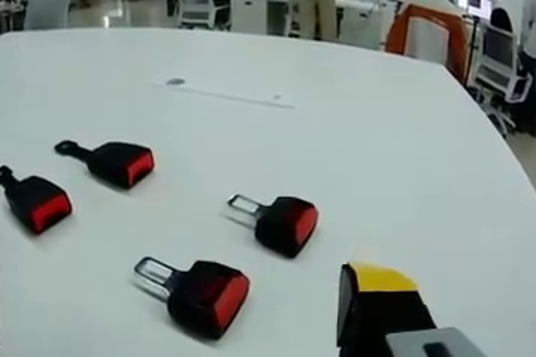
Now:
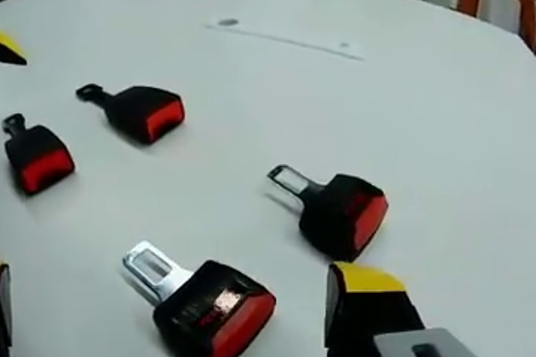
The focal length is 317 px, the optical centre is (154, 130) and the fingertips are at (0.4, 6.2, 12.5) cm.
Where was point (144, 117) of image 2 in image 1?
[124, 167]
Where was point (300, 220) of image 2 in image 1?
[255, 231]
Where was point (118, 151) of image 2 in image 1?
[103, 195]
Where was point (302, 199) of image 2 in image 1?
[254, 217]
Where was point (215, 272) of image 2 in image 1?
[204, 268]
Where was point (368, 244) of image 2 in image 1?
[307, 241]
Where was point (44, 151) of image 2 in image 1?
[46, 197]
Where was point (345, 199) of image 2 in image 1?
[286, 212]
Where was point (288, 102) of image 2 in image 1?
[235, 148]
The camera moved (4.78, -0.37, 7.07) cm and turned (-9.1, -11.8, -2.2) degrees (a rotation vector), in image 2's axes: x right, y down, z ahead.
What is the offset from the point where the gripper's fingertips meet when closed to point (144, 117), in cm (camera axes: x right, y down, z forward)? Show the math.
Same point in image 1: (124, 167)
Lens distortion: small
Corrected for the turn = (124, 167) rotated by (9.1, 11.8, 2.2) degrees = (189, 116)
Disparity in x = 189 − 144 = 45 px
Pixels from centre = 189 − 154 = 35 px
Depth = (focal length × move right − pixels from centre × move ahead) ÷ disparity = (317 × 4.78 − 35 × 7.07) ÷ 45 = (1515.26 − 247.45) ÷ 45 = 1267.81 ÷ 45 = 28.2 cm
Right of the camera = (x − centre x) × depth ÷ focal length = (144 − 154) × 28.2 ÷ 317 = -0.9 cm
Down from the camera = (y − centre y) × depth ÷ focal length = (117 − 130) × 28.2 ÷ 317 = -1.2 cm
Offset = (right, down, depth) − fingertips = (-0.9, -1.2, 28.2) − (0.4, 6.2, 12.5) = (-1.3, -7.4, 15.7) cm
Between the fingers? no
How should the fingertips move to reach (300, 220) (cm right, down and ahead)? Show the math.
Same point in image 1: (255, 231)
Lens distortion: too large to triangulate
Depth by eye ≈ 18.1 cm
Right of the camera ≈ 9.3 cm
Down from the camera ≈ 5.8 cm
Offset = (right, down, depth) − fingertips = (9.3, 5.8, 18.1) − (0.4, 6.2, 12.5) = (8.9, -0.4, 5.6) cm
Between the fingers? no
